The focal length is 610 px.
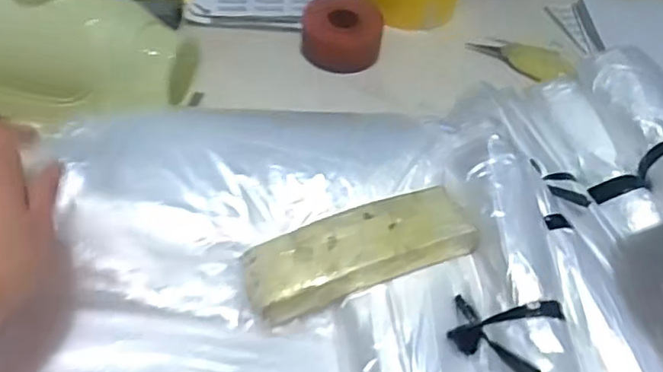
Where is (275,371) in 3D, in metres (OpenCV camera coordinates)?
(-0.038, 0.127, 0.432)

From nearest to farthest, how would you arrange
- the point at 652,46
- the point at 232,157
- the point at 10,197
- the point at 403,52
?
the point at 10,197, the point at 232,157, the point at 403,52, the point at 652,46

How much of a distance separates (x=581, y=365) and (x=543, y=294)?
0.051m

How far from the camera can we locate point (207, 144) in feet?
1.691

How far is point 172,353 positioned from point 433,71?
465mm

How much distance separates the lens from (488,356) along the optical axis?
41.6 centimetres

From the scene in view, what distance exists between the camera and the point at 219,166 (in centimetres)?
49.5

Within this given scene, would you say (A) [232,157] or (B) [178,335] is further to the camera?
(A) [232,157]

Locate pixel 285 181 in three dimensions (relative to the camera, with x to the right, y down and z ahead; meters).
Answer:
(-0.037, -0.005, 0.498)

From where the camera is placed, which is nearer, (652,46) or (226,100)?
(226,100)

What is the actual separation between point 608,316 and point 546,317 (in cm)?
6.1

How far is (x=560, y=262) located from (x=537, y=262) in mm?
36

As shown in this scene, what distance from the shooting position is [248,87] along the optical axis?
28.01 inches

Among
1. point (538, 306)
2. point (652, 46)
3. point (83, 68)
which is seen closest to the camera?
point (538, 306)

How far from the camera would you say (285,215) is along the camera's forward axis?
0.486m

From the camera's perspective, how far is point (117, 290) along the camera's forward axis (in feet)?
1.444

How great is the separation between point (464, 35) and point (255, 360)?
0.540 metres

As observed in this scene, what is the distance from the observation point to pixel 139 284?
44.1 centimetres

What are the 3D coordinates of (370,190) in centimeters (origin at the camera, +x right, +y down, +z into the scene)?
(3.4, 0.3, 51.3)

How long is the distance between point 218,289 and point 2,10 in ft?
1.116

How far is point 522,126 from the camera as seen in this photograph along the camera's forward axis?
0.617 metres

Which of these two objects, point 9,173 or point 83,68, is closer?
point 9,173

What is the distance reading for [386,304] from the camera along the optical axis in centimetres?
44.5
